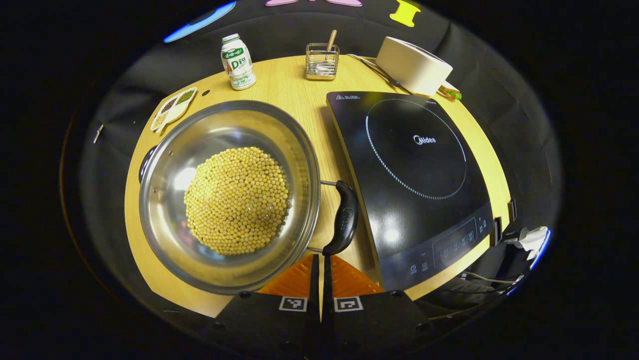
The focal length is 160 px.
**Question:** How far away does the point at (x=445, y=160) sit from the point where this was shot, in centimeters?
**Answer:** 18.8 cm

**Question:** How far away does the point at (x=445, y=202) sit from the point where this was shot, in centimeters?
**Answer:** 16.8 cm

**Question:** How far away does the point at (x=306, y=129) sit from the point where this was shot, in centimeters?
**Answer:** 26.4 cm

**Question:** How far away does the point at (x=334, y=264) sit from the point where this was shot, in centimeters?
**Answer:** 11.4 cm

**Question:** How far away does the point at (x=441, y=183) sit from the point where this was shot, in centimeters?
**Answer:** 17.7 cm

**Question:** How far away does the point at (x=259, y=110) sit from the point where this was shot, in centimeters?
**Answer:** 18.5 cm

